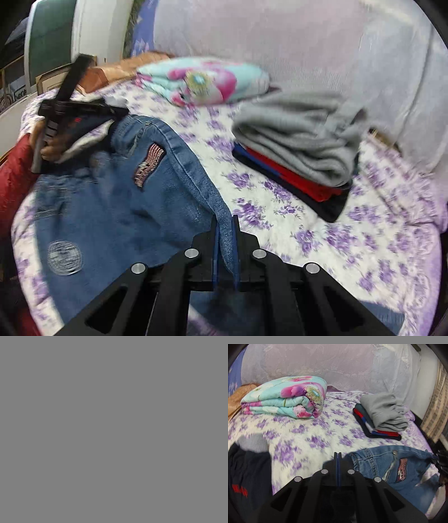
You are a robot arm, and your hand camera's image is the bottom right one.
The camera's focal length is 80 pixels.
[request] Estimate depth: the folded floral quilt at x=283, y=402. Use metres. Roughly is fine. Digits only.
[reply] 0.24
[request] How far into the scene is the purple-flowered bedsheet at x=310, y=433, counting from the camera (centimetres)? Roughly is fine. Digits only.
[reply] 23
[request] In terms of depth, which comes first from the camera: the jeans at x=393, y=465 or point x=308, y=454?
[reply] jeans at x=393, y=465
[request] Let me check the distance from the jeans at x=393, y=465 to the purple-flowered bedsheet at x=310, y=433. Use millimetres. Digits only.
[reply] 211
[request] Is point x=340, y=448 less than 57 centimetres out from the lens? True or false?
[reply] True.
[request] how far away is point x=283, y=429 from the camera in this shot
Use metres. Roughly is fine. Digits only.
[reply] 0.21
